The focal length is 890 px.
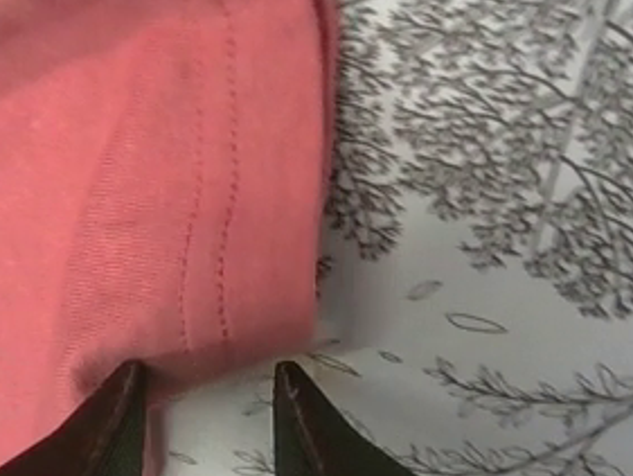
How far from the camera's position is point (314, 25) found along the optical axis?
0.133 metres

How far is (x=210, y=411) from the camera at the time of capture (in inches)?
6.73

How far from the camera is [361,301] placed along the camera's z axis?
0.151 m

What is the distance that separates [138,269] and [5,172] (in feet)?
0.110

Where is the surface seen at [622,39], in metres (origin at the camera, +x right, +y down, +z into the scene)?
(0.041, -0.026, 0.124)

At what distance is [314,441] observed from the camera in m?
0.105

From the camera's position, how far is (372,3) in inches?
5.24

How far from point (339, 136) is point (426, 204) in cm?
1.7

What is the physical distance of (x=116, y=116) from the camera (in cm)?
15.1

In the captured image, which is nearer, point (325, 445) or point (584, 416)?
point (325, 445)

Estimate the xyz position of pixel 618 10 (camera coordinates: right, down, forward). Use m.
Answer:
(0.040, -0.030, 0.123)

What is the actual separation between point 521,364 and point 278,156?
51 millimetres

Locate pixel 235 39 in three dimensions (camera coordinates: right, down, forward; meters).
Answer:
(-0.013, -0.031, 0.138)

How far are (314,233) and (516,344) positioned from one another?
0.037 m

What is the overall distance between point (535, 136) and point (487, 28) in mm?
17

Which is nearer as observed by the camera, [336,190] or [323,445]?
[323,445]

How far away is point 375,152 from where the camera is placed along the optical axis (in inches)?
5.56

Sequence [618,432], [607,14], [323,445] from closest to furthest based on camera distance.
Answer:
[323,445] < [607,14] < [618,432]

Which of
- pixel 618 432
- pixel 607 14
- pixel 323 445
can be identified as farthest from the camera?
pixel 618 432

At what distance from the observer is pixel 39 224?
16.5cm

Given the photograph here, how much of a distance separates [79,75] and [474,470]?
0.096 meters

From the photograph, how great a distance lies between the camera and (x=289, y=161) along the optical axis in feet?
0.464
